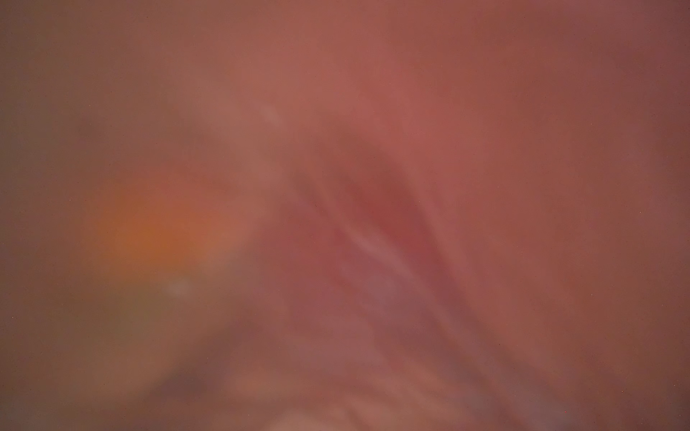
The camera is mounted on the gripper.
Judging by depth only, is the point at (533,392) nearer to the viewer than the point at (166,414)?
Answer:
Nope
Work out how far the point at (155,412) is from the camera's viewpoint. Roughly is fine. Say it as you would aloud.
Answer:
Sixty-one millimetres
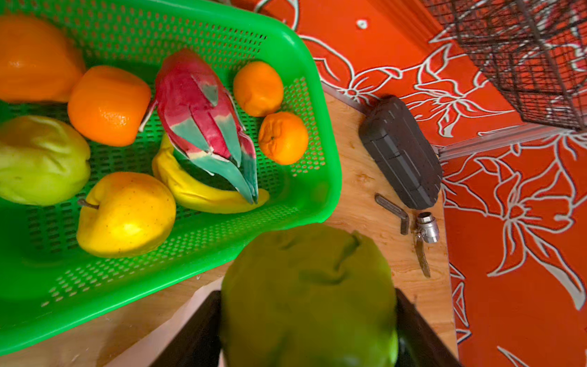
Judging by depth only, is the point at (452,55) nearer to the viewer than the point at (69,57)?
Answer:
Nope
Work out how far the point at (354,339) is from the camera's viewpoint. Roughly is fine. Say it as you would aloud.
Answer:
Sixty-seven millimetres
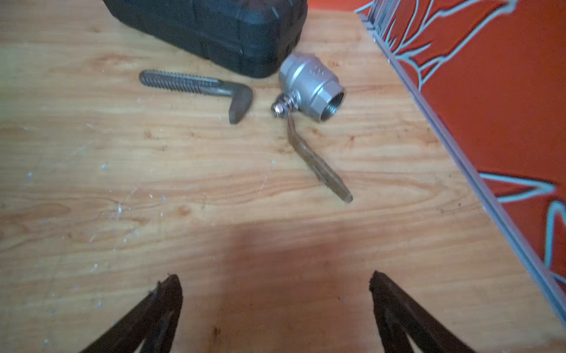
Judging by depth only, is the point at (472,155) nearer to the viewer than the point at (452,186)?
Answer:
Nope
Work out how far the point at (503,168) is from the camera's viewpoint. Roughly is fine. Say it as you would aloud.
Answer:
Two hundred thirty-two millimetres
